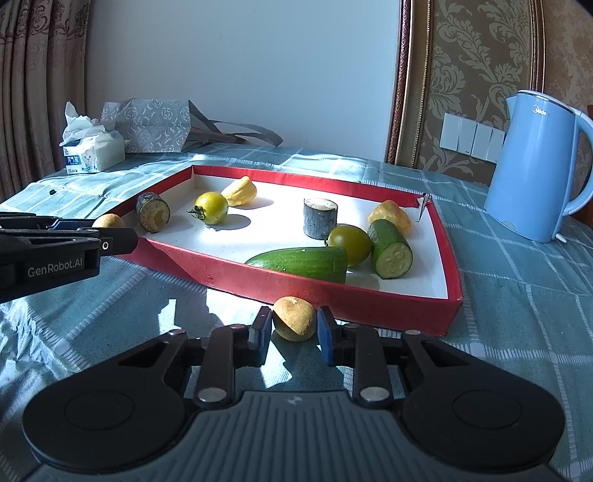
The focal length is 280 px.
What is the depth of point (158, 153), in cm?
55.6
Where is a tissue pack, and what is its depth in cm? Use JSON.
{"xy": [97, 153], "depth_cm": 43.8}
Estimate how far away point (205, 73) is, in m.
0.717
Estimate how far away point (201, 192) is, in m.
0.356
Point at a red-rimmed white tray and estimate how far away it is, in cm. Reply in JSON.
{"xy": [423, 300], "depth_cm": 15.3}
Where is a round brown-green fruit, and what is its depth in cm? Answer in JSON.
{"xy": [348, 236], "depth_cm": 22.0}
